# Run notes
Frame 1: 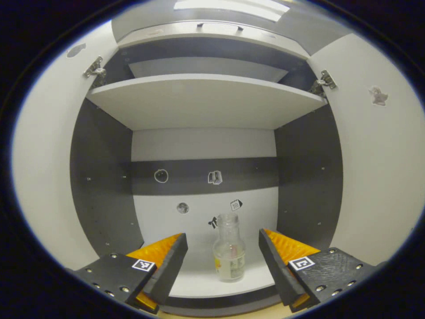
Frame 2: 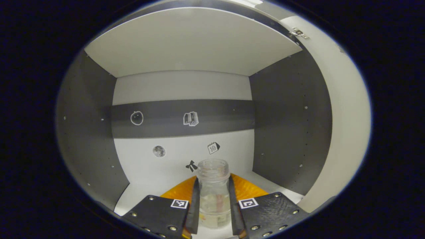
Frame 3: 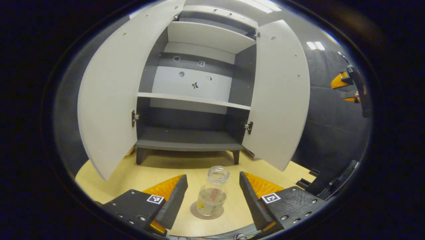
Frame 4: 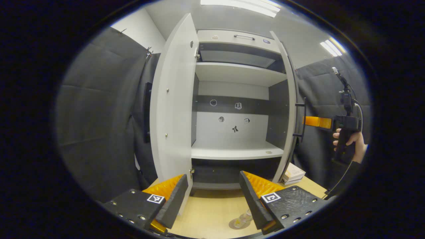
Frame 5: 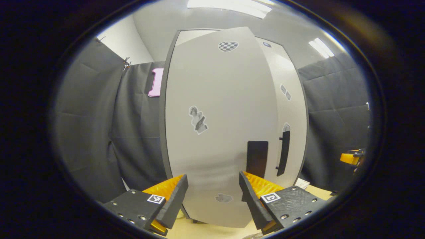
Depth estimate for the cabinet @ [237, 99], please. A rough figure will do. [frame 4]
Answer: 69 cm
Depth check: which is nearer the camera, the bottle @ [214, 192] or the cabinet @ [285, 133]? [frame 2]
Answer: the bottle
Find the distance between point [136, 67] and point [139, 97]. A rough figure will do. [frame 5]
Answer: 42 cm
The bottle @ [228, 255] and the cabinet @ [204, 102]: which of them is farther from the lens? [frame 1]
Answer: the cabinet
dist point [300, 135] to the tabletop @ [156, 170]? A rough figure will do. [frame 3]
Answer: 55 cm
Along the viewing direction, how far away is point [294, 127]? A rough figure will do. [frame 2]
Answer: 21 cm
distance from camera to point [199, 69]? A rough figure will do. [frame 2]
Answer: 31 cm
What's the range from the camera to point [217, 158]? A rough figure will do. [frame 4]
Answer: 44 cm
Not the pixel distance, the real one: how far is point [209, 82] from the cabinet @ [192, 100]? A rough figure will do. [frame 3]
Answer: 35 cm
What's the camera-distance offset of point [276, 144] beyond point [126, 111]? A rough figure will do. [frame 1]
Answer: 21 cm
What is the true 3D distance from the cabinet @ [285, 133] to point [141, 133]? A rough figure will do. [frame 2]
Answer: 42 cm
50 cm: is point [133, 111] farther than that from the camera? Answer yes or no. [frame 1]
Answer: no
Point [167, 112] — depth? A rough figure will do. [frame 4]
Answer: 21 cm
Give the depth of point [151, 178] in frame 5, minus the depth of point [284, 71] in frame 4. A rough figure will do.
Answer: 22 cm
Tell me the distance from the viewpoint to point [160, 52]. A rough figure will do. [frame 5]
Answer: 165 cm
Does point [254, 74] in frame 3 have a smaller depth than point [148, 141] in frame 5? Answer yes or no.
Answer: yes
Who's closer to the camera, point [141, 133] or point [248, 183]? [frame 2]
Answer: point [248, 183]
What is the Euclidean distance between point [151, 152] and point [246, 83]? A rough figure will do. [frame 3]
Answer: 67 cm
